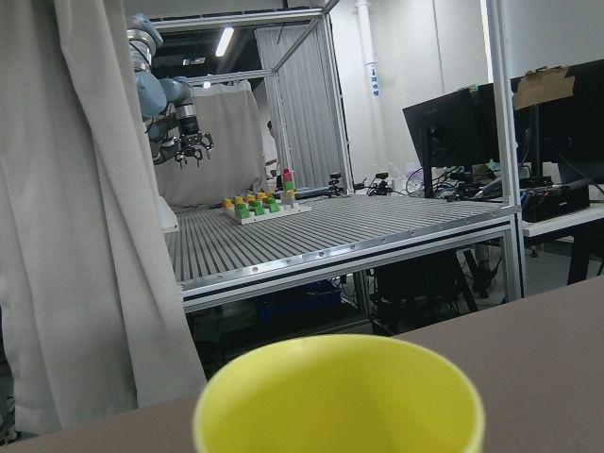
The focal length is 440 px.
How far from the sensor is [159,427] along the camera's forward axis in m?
0.339

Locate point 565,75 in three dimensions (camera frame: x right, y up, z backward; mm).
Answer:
(861, 504, -1430)

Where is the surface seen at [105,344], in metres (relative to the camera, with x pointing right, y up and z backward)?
(-0.354, -0.208, -0.786)

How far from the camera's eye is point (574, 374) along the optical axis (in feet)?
1.022

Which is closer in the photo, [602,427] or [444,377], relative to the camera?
[444,377]

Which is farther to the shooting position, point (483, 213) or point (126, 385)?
point (483, 213)

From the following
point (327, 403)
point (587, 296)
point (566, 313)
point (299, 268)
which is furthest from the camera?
point (299, 268)

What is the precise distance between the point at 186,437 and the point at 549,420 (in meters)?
0.245

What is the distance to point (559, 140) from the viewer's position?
1538 mm

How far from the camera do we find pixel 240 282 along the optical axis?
0.986 meters

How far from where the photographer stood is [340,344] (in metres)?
0.181

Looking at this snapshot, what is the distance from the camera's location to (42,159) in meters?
0.727

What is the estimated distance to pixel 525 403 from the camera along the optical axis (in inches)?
11.41

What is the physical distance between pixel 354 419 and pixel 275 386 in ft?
0.122

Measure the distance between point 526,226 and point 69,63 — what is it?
1.166m

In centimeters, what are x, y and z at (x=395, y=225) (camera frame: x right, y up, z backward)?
(25.2, 1.1, -118.6)

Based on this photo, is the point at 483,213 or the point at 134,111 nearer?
the point at 134,111

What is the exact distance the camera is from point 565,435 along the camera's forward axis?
253mm

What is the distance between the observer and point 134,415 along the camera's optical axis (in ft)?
1.199

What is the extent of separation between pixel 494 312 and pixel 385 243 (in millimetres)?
637

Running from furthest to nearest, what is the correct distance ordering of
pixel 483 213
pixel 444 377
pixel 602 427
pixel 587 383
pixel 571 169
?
1. pixel 571 169
2. pixel 483 213
3. pixel 587 383
4. pixel 602 427
5. pixel 444 377

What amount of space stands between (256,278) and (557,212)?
95.2 centimetres
